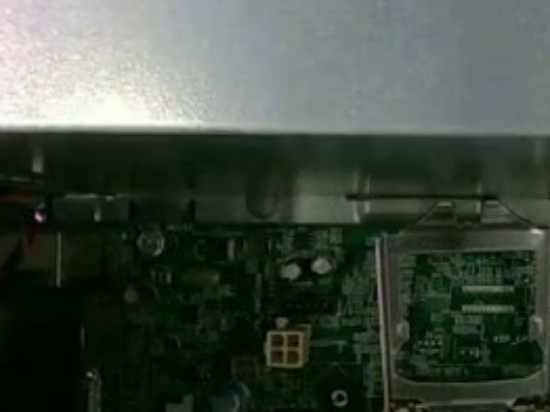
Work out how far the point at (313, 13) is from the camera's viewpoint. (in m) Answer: Maybe 0.10 m.
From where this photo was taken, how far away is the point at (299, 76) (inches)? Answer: Somewhere near 4 in.
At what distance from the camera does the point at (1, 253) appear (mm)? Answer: It's roughly 224 mm from the lens.
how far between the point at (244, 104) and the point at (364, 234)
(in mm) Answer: 143 mm or so.
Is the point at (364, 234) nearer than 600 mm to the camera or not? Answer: Yes.
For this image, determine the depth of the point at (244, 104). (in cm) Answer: About 10 cm.
